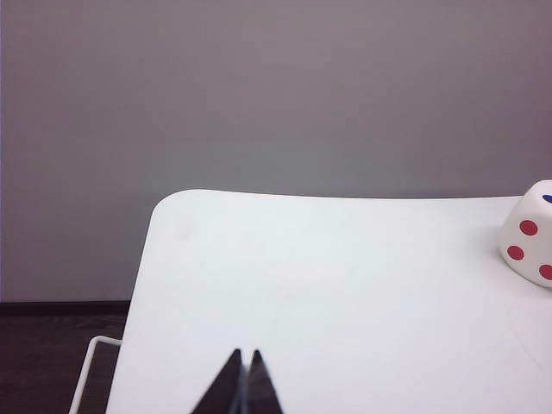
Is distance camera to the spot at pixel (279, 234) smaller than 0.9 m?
yes
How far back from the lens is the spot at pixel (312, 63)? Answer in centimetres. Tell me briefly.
The depth of the spot at pixel (312, 63) is 72.7 cm.
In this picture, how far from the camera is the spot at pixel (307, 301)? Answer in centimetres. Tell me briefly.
The spot at pixel (307, 301) has a depth from the camera of 36.4 cm.
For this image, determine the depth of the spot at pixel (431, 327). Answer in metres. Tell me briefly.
The spot at pixel (431, 327) appears at a camera distance of 0.351 m.
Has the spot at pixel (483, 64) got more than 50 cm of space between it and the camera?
yes
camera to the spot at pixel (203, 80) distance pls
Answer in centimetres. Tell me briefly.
Along the camera's viewing axis, the spot at pixel (203, 80) is 73.0 cm out.
